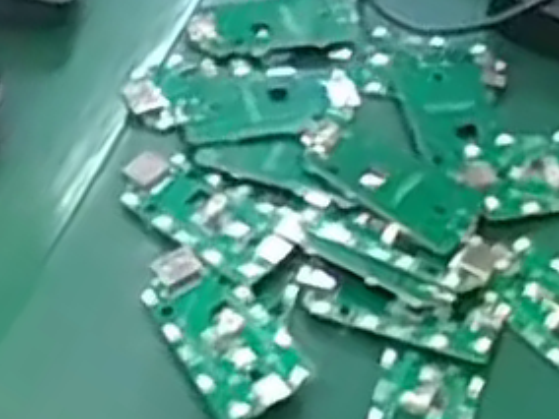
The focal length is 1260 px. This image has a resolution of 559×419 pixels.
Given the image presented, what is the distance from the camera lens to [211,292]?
401mm

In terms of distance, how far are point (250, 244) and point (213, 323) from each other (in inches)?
1.22

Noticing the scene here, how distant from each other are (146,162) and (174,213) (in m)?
0.025

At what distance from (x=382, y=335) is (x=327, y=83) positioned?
0.341ft

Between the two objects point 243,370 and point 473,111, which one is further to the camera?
point 473,111

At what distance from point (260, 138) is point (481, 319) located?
0.320 ft

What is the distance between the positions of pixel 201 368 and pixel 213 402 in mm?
12

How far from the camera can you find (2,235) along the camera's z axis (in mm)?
434

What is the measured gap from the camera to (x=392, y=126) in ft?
1.472

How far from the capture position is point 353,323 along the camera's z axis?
0.404 m

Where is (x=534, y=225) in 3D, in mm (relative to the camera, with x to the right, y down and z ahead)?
(86, 5, 433)

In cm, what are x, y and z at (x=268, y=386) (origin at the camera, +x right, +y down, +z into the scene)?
(-0.3, 5.3, 37.5)

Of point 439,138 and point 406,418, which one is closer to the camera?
point 406,418

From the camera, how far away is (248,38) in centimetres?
46.9

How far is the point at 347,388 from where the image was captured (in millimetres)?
397

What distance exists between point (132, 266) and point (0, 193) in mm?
63

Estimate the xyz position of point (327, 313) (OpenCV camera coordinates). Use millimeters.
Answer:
(15, 33, 405)

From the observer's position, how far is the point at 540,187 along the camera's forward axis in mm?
442

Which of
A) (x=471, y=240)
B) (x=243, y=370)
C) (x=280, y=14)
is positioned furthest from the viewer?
(x=280, y=14)

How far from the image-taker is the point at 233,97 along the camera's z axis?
451 mm

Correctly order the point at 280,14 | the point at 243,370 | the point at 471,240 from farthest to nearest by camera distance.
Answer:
the point at 280,14, the point at 471,240, the point at 243,370

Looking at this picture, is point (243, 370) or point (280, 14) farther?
point (280, 14)

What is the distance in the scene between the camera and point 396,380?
396mm
